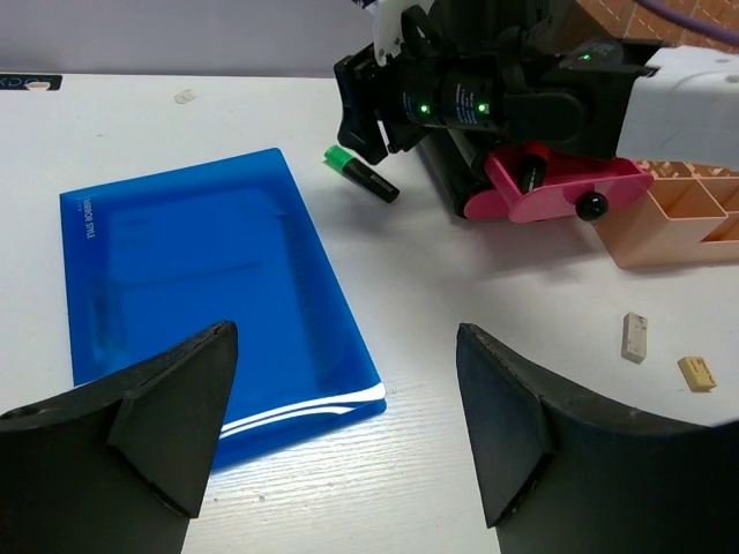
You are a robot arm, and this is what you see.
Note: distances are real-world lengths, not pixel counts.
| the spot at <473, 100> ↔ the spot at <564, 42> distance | 0.215 metres. |
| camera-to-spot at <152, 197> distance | 0.478 metres. |
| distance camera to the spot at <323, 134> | 0.603 metres. |
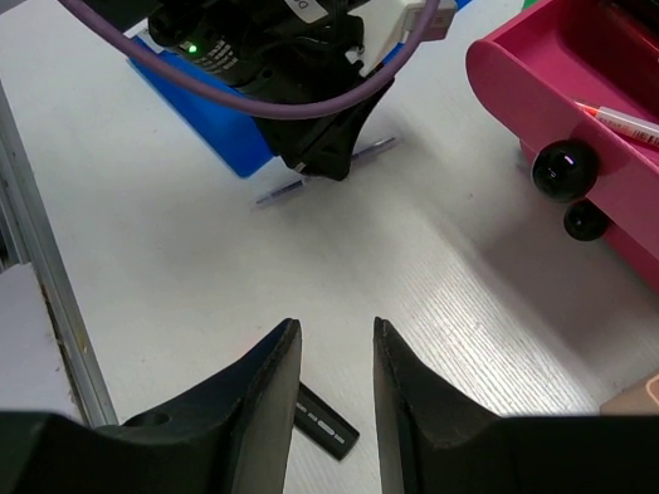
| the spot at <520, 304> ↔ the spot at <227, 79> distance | 0.257 metres. |
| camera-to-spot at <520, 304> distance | 0.363 metres. |
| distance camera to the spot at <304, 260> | 0.420 metres. |
